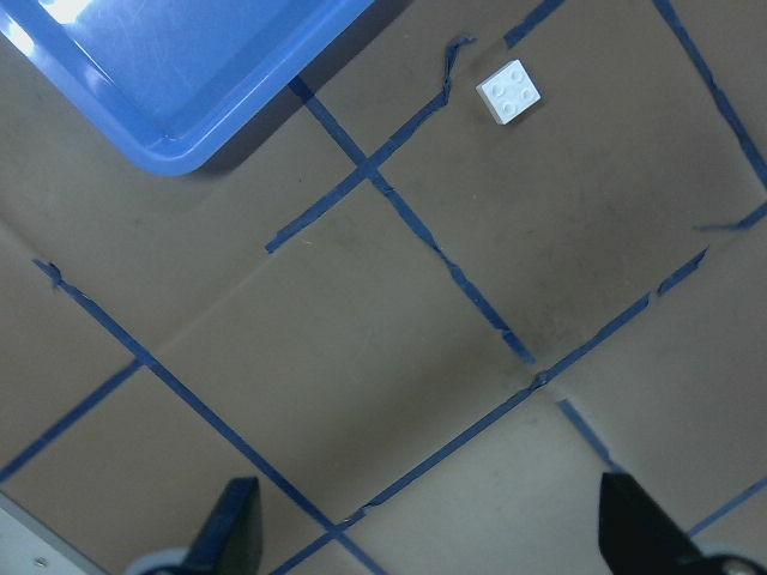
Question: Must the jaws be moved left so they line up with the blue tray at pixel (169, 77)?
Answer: Yep.

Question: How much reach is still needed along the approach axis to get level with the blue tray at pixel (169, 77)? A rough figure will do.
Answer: 0.25 metres.

